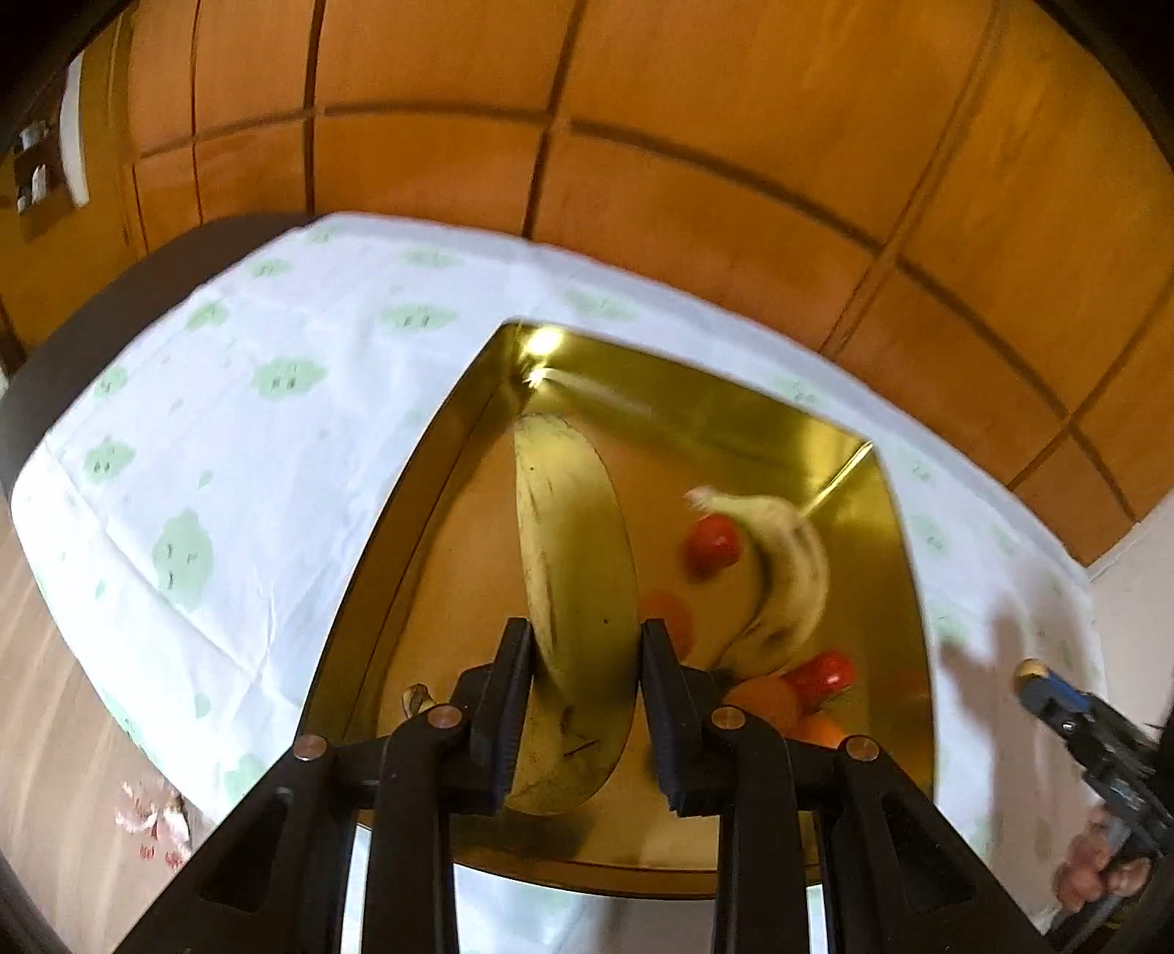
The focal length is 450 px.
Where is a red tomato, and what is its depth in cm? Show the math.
Location: (711, 544)
Edge pixels: (705, 515), (716, 572)
Size in the image = √((716 − 705)² + (572 − 515)²) = 58 px
Actual size ≈ 3.1 cm
Depth = focal length × actual size / size in the image = 450 × 3.1 / 58 = 24.1 cm
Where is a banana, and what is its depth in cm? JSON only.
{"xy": [784, 538], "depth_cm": 24.0}
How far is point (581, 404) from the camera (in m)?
0.298
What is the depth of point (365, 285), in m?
0.349
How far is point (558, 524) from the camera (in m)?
0.108
